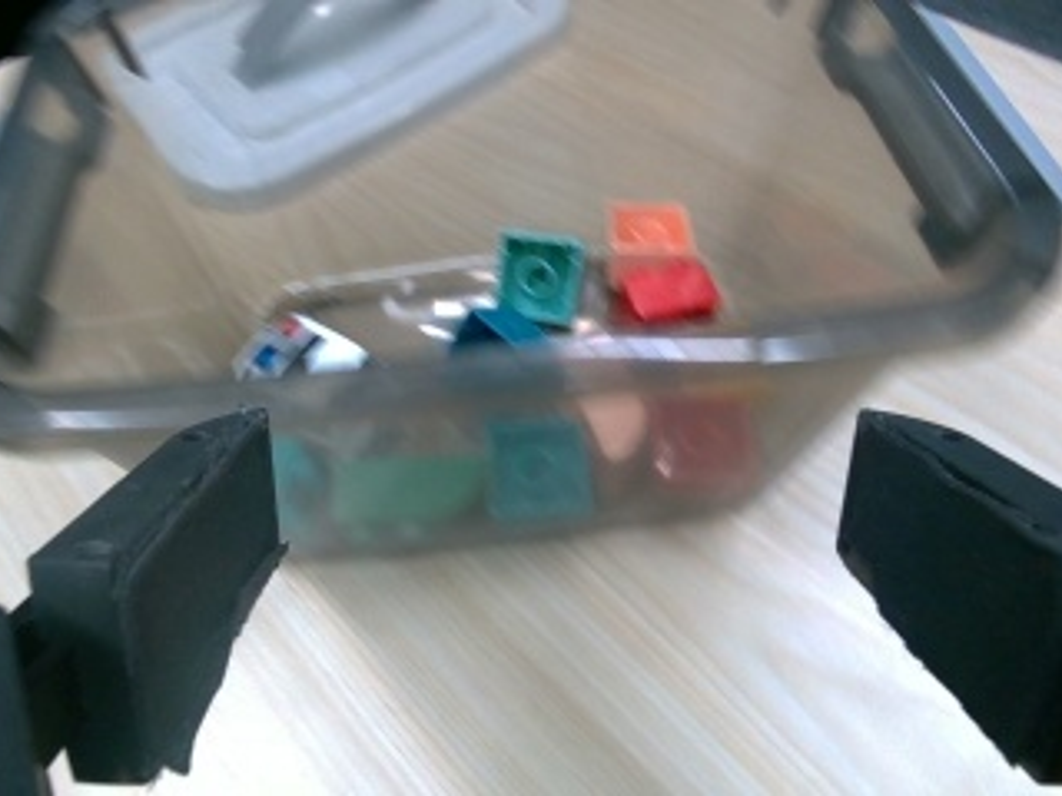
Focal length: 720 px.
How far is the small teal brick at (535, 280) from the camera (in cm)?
27.9
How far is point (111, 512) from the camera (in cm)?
6.9
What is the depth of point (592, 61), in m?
0.391
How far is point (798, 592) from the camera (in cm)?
23.7
